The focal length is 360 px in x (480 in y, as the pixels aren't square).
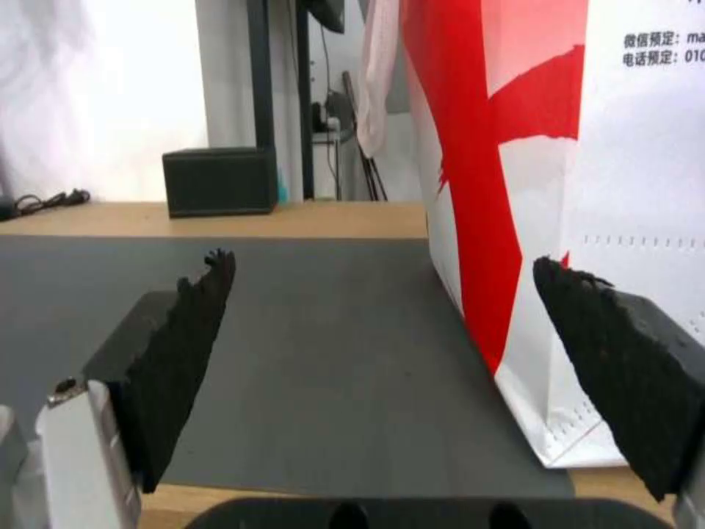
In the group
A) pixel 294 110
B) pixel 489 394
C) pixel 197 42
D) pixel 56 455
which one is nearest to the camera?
pixel 56 455

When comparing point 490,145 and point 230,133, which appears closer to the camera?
point 490,145

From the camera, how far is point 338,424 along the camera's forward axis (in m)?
0.259

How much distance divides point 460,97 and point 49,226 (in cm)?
76.9

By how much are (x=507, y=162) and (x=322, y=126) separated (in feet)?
6.480

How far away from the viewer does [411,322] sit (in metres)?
0.371

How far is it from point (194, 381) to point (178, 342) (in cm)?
1.1

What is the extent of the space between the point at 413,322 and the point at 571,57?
0.239 metres

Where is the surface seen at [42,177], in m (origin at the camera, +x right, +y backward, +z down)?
(-0.780, -0.890, -0.166)

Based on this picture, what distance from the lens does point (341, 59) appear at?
270.5 cm

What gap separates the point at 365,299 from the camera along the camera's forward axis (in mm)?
407

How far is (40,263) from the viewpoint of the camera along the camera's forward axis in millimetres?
465

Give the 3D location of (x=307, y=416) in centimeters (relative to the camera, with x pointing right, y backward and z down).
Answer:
(-3.4, -26.4, 8.4)

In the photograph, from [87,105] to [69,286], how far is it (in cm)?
60.3

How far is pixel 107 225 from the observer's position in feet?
2.198

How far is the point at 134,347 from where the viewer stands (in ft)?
0.267

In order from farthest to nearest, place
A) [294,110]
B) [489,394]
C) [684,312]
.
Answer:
[294,110]
[489,394]
[684,312]

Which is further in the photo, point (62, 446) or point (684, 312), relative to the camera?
point (684, 312)

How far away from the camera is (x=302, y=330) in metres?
0.354

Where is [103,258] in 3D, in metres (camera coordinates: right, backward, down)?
(-0.342, -0.487, -0.007)

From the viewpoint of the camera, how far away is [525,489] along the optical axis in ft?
0.706

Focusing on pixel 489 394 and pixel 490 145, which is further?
pixel 489 394

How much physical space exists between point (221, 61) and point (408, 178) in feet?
7.355
